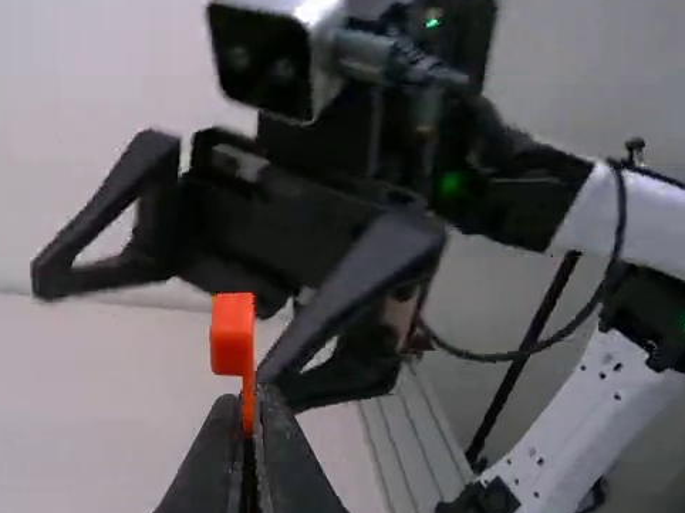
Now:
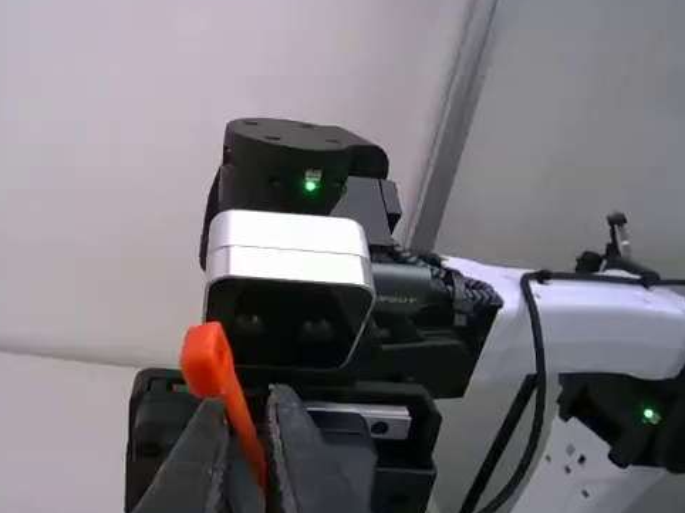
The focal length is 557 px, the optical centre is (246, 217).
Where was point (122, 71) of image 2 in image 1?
[128, 13]
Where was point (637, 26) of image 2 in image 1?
out of view
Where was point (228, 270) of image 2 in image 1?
moved
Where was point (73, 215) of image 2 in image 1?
[87, 161]
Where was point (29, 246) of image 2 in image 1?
[46, 194]
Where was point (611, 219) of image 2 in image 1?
[630, 144]
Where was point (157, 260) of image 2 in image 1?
hidden
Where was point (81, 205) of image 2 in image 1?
[94, 151]
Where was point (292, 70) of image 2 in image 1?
hidden
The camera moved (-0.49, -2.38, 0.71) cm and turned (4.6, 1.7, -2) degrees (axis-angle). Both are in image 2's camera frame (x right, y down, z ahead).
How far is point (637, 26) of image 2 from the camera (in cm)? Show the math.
In image 1: out of view, so can't triangulate
Estimated depth ~ 82.4 cm
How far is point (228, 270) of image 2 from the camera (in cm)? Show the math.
In image 1: it moved, so can't triangulate
Estimated depth ~ 13.8 cm
